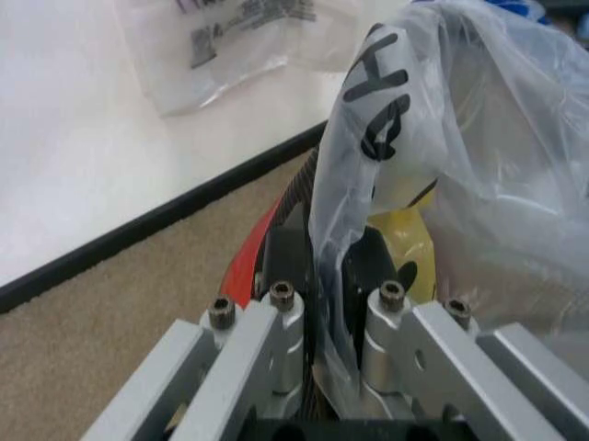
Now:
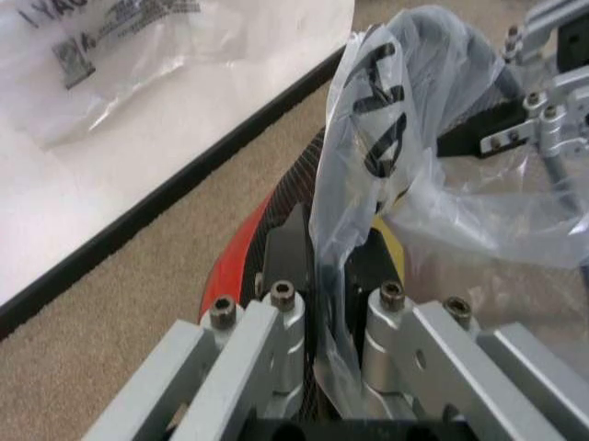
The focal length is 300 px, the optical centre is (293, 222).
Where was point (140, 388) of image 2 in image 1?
on the gripper
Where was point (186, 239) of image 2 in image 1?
[251, 222]
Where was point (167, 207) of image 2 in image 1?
[236, 187]
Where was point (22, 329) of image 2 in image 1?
[103, 265]
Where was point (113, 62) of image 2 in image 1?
[231, 52]
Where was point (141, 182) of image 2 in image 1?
[221, 160]
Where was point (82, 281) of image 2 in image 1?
[156, 236]
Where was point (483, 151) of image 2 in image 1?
out of view
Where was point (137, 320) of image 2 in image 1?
[201, 285]
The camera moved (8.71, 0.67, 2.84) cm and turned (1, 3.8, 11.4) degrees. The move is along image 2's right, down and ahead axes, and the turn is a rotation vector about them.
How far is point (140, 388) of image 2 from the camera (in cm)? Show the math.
In image 1: it moves with the camera, so can't triangulate
Depth by eye ≈ 6.3 cm
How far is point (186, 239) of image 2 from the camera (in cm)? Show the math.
In image 1: (251, 222)
Lens distortion: small
Without the rotation = (251, 222) rotated by (-1, -3.8, -11.4) degrees = (232, 238)
Shift in x = 232 - 186 = 46 px
Pixels from centre = 232 - 293 = -61 px
Depth = (focal length × move right - pixels from centre × move ahead) / shift = (300 × 8.71 - (-61) × 2.84) / 46 = (2613 - (-173.24)) / 46 = 2786.24 / 46 = 60.6 cm
